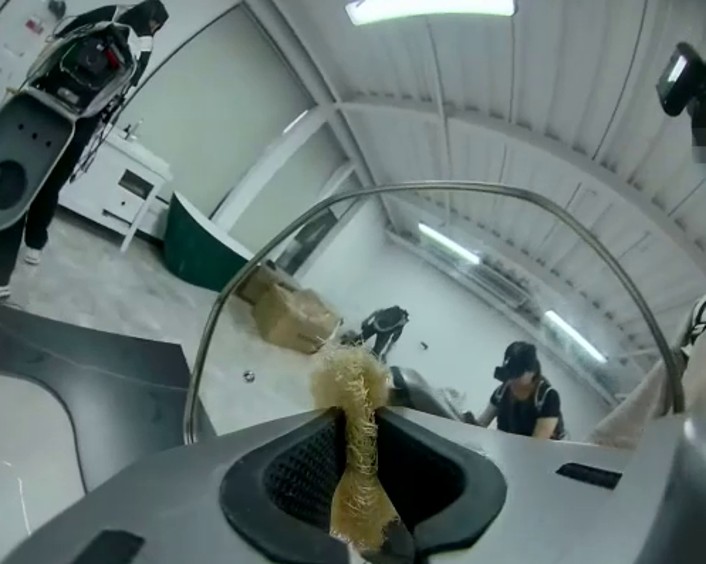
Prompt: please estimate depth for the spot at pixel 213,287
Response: Measured from the camera, the spot at pixel 213,287 is 2.16 meters away.

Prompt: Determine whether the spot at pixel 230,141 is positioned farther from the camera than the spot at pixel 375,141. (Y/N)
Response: N.

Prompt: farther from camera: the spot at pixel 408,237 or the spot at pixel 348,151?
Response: From the camera's viewpoint, the farther of the spot at pixel 408,237 and the spot at pixel 348,151 is the spot at pixel 408,237.

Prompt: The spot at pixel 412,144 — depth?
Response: The spot at pixel 412,144 sits 2.56 meters from the camera.

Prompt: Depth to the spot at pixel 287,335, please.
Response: The spot at pixel 287,335 sits 2.26 meters from the camera.

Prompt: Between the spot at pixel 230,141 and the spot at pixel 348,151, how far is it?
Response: The spot at pixel 230,141 lies at a distance from the spot at pixel 348,151 of about 1.77 meters.

